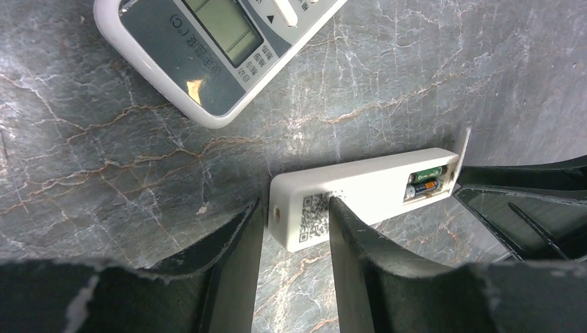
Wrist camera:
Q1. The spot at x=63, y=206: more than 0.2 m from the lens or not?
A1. No.

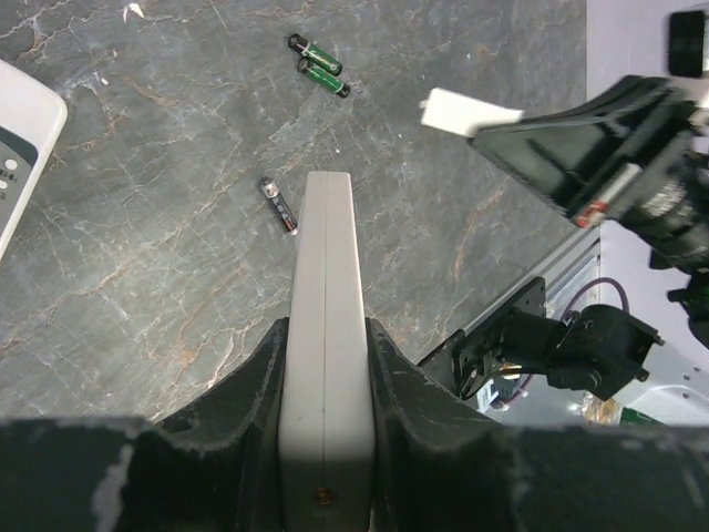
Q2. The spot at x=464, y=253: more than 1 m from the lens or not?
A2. No.

